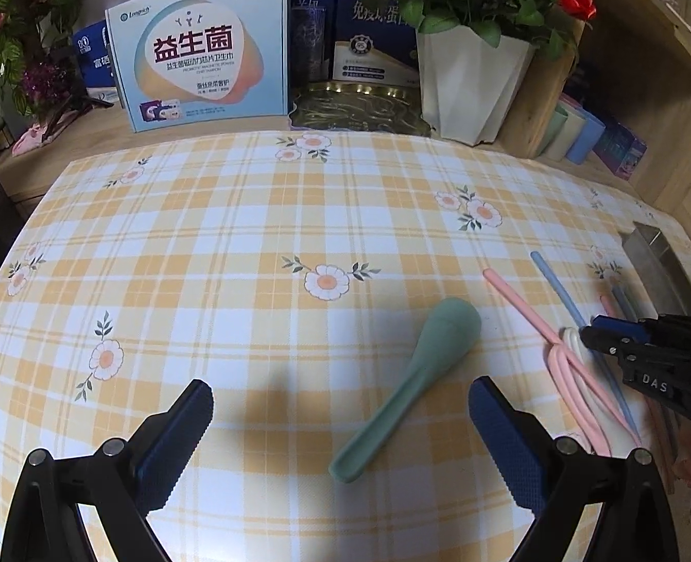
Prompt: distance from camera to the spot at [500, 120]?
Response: about 38.2 cm

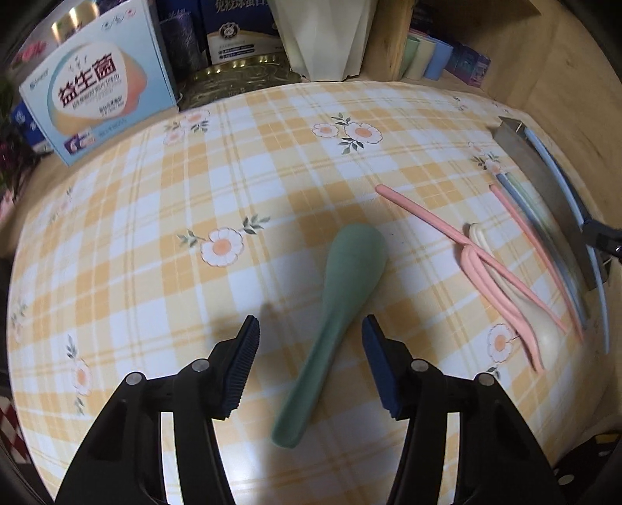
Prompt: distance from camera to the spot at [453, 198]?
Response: about 18.3 cm

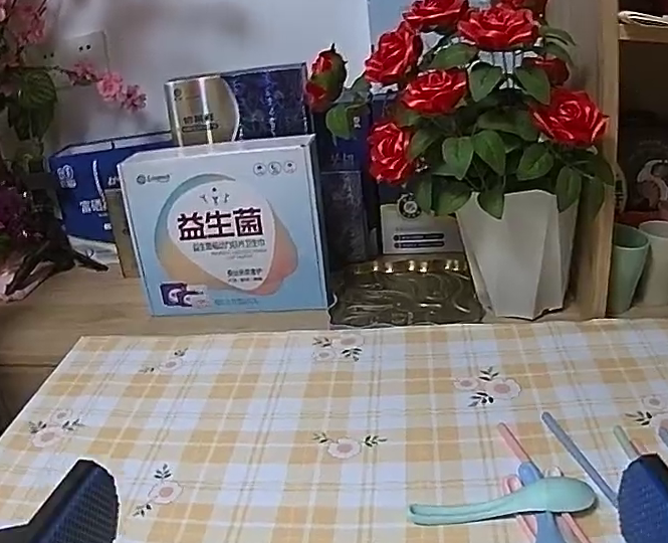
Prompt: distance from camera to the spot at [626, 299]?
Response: about 75.5 cm

